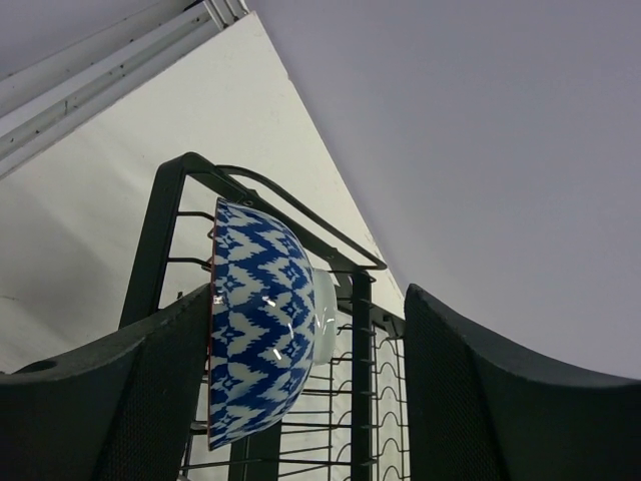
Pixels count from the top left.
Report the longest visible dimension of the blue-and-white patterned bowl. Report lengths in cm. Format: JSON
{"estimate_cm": 8.5}
